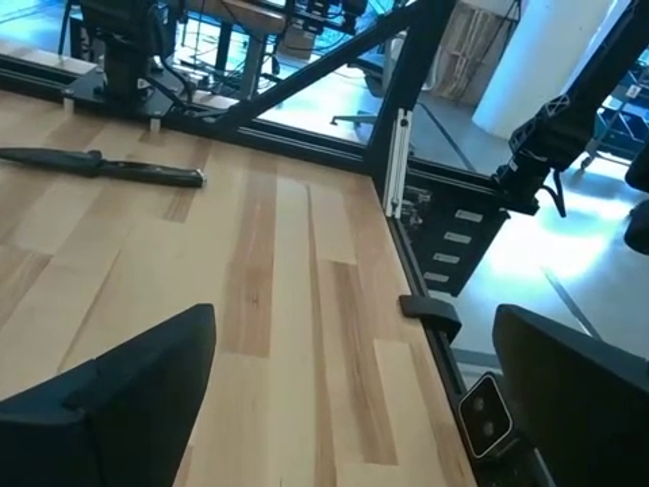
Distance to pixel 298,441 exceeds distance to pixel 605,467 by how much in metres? 0.203 m
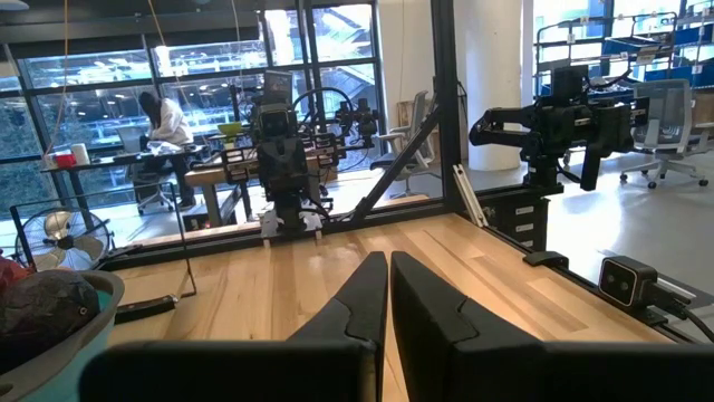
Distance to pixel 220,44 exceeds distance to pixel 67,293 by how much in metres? 3.389 m
